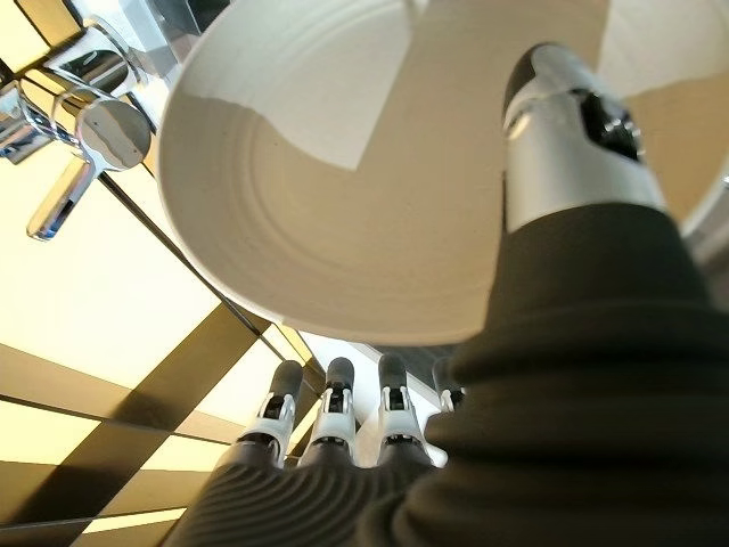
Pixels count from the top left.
The camera's distance to the spot at (49, 103) comes out to 24.5cm.
Going straight from the spot at (55, 99) to the spot at (80, 170) covers 6.3cm.
The spot at (37, 131) appears at a camera distance of 25.7cm.
The vector from the spot at (37, 131) to the spot at (49, 103) has a length of 2.7cm.
The z-distance from the camera to the spot at (80, 170) is 23.2cm.
